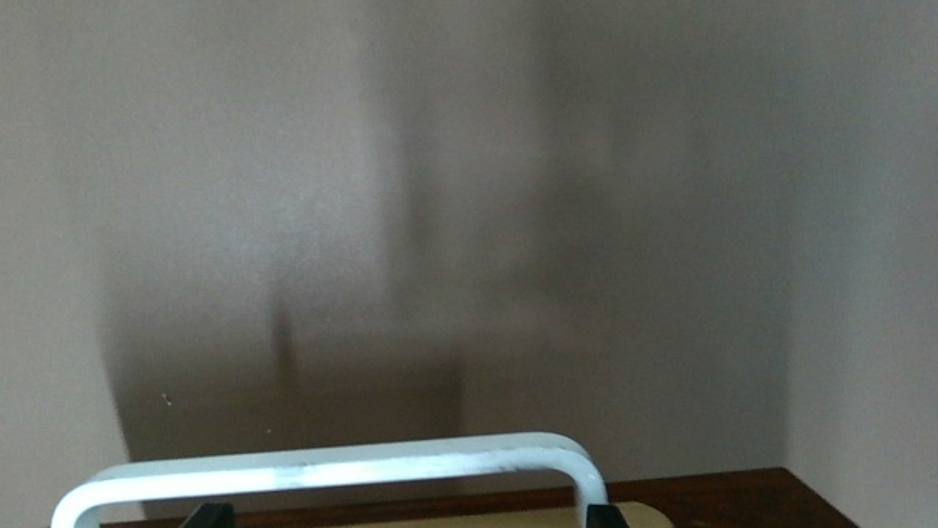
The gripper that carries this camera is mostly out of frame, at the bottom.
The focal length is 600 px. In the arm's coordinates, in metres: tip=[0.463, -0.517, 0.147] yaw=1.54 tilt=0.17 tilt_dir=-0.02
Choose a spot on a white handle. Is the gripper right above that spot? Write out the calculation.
White handle: at (503, 453)
Going straight down, the gripper lands at: (415, 477)
Gap right in the image ≈ 0.027 m
Gap up in the image ≈ 0.007 m
Image right, in the arm's axes = (cos(yaw), sin(yaw)) = (cos(1.54), sin(1.54)) = (0.031, 1.000)
Image up, in the arm's axes = (-sin(yaw), cos(yaw)) = (-1.000, 0.031)
Move = gap right × image right + gap up × image up = 0.027 × (0.031, 1.000) + 0.007 × (-1.000, 0.031) = (-0.006, 0.027) m
New position = tip + move = (0.463, -0.517) + (-0.006, 0.027) = (0.457, -0.490) m
Length of the move = √((-0.006)² + 0.027²) = 0.028 m
Lined up (within 0.02 m)? 0.028 ≥ 0.02, so no
